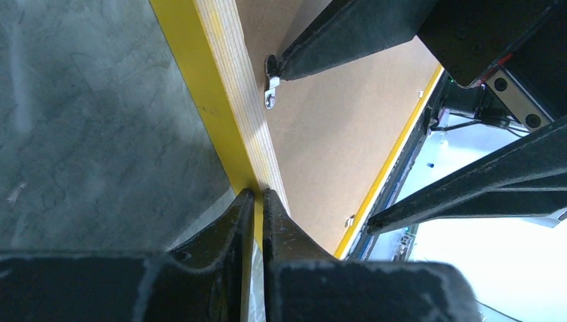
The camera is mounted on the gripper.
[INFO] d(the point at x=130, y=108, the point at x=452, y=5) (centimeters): 13.9
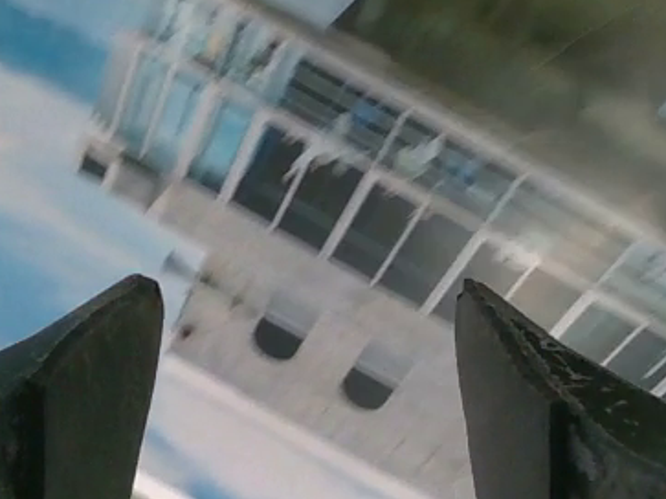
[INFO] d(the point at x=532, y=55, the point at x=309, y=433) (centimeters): 16.5
